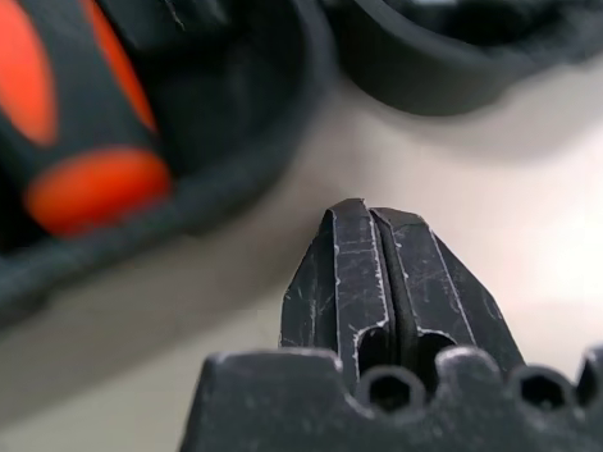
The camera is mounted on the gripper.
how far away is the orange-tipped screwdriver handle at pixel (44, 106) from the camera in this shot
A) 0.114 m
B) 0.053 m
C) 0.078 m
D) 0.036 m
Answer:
C) 0.078 m
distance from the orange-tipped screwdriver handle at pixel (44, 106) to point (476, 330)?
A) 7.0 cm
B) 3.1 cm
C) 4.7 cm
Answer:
A) 7.0 cm
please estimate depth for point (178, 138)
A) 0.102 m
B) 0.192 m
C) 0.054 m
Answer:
A) 0.102 m
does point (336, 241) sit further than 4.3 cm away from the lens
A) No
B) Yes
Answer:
B) Yes
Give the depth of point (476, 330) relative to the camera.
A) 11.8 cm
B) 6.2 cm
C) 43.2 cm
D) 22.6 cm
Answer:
B) 6.2 cm
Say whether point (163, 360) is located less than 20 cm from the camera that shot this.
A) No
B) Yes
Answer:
B) Yes
